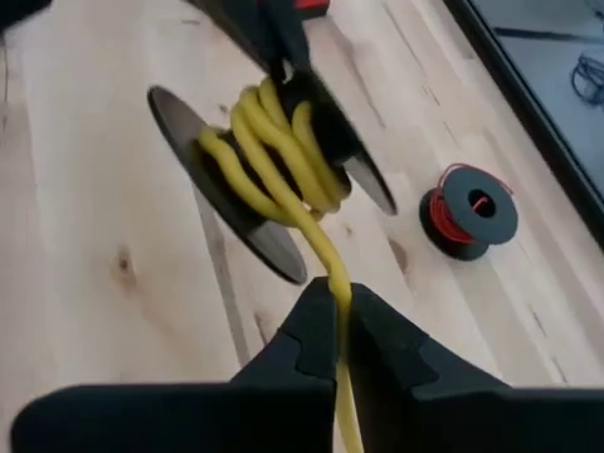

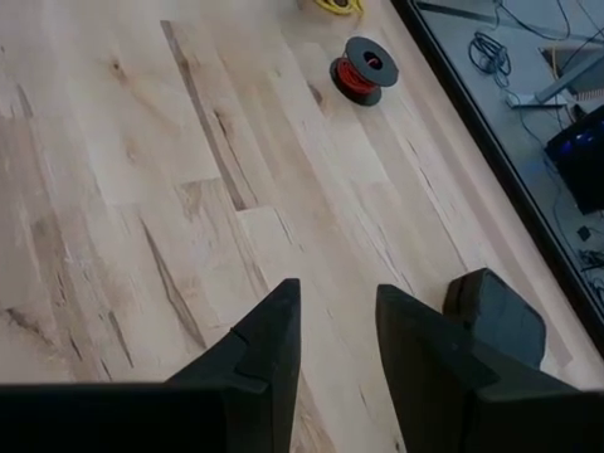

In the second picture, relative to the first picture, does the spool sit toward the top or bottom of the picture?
top
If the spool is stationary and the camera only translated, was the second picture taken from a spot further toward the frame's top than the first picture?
no
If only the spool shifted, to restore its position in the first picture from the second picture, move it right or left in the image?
right
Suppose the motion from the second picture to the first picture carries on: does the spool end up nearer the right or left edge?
right
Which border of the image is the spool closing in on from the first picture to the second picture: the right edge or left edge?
left edge
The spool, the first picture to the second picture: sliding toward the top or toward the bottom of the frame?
toward the top
